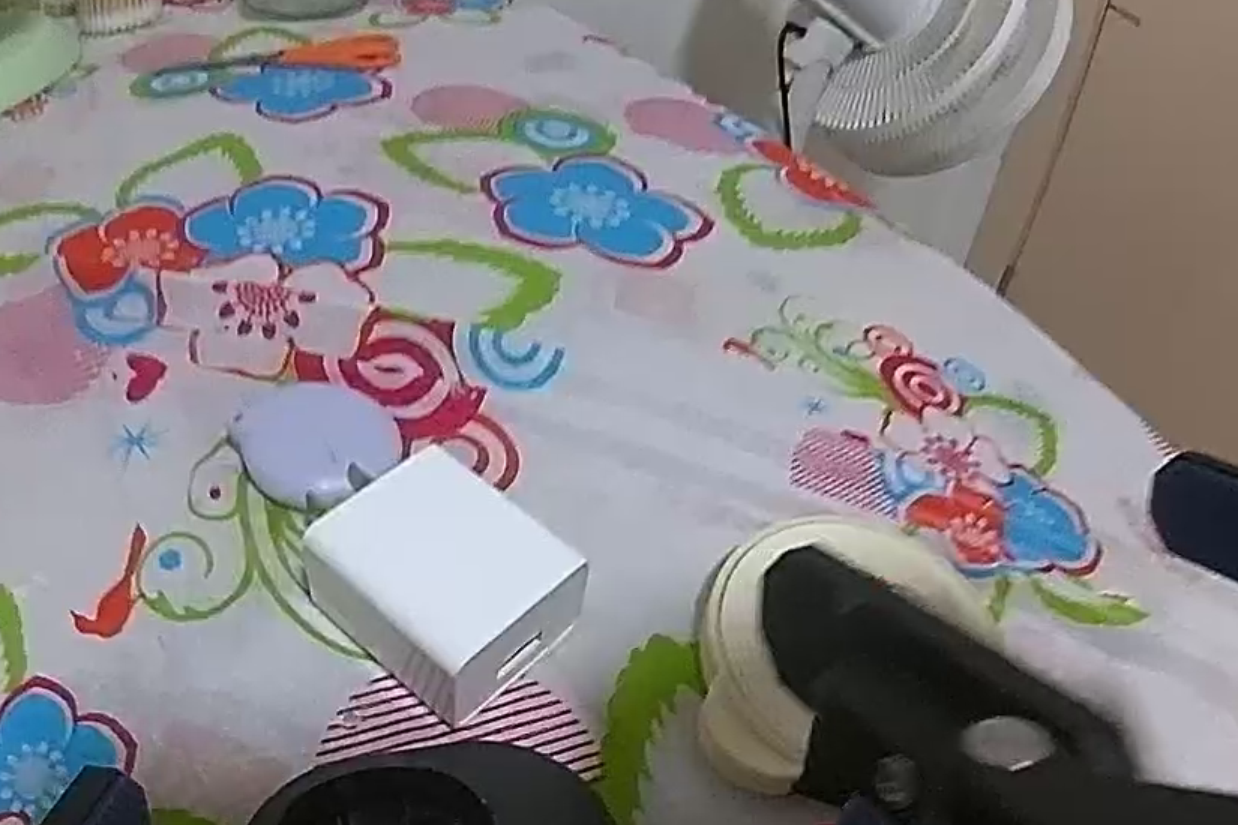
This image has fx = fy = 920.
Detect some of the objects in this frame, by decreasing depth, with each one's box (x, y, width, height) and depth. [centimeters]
orange scissors: [269, 32, 132, 42], 42.6 cm
light purple round object: [230, 382, 174, 130], 22.1 cm
white power adapter: [303, 446, 284, 280], 18.0 cm

